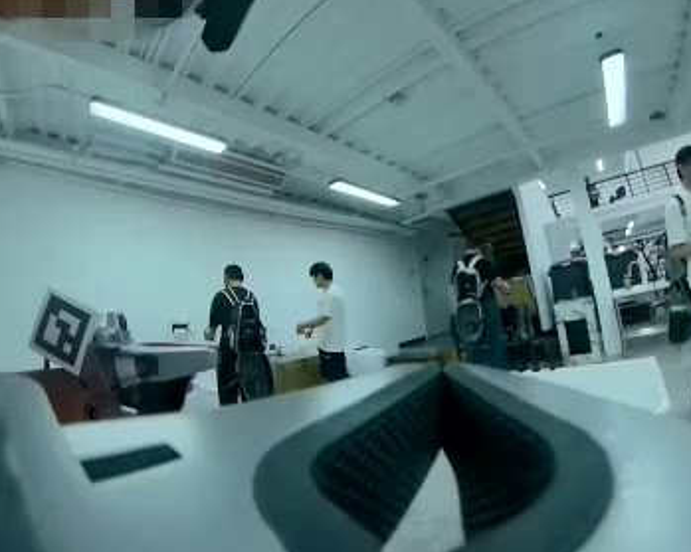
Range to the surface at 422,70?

2.02 metres

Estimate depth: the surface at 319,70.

2.10 metres

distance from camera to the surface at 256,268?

4.24 metres

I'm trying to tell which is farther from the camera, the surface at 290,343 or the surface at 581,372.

the surface at 290,343

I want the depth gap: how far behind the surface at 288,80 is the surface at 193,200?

1.50 metres

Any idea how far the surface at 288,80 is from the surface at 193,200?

2.15 metres

